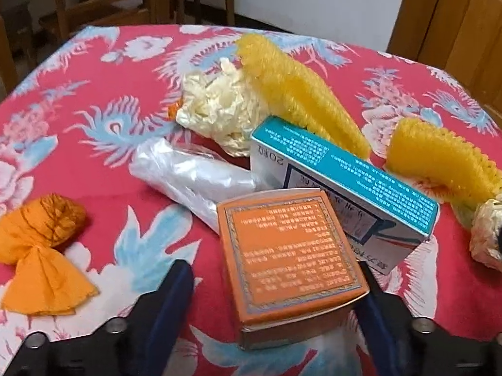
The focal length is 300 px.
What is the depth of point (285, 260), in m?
0.10
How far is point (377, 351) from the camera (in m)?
0.08
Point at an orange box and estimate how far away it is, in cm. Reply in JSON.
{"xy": [294, 275], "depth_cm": 9.5}
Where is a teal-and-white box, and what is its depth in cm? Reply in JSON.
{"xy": [383, 216], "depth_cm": 11.6}
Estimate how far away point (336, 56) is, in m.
0.34
